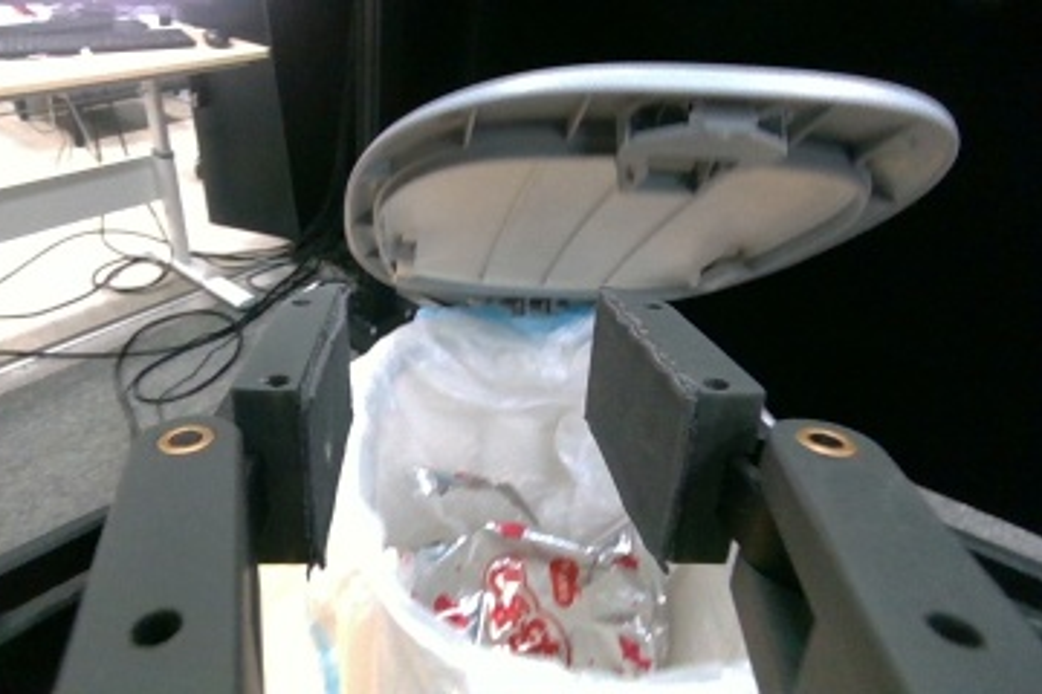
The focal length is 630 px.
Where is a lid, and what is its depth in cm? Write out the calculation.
Pixel: (658, 180)
Endpoints: (351, 182), (936, 182)
Apparent size = 936 - 351 = 585 px
True size ~ 18.1 cm
Distance from the camera = focal length * true size / apparent size = 630 * 18.1 / 585 = 19.5 cm
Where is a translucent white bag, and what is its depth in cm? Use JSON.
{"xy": [467, 383], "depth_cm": 32.8}
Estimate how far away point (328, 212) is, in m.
1.974
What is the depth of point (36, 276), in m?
2.012
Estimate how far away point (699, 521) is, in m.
0.085
